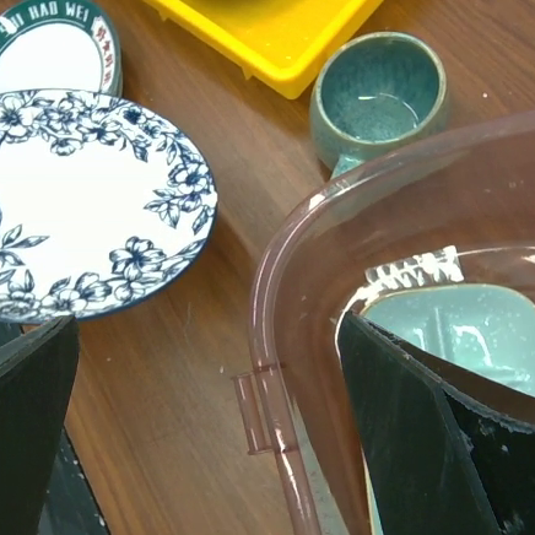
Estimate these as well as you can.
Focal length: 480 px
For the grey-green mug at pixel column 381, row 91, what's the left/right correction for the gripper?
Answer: 14.7 centimetres to the right.
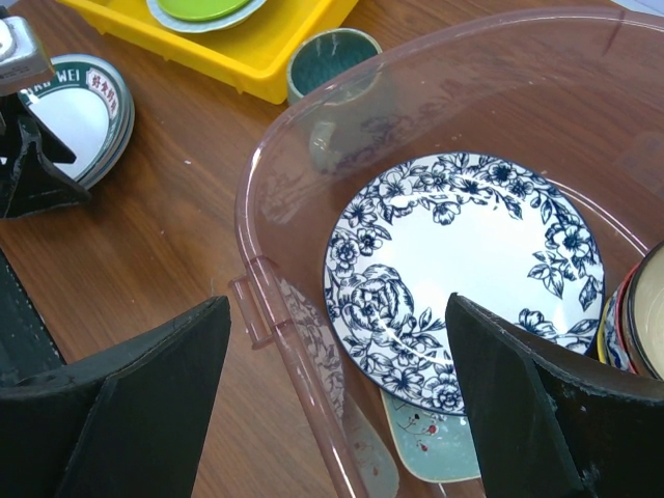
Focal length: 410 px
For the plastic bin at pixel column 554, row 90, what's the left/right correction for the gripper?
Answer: 16.4 centimetres to the right.
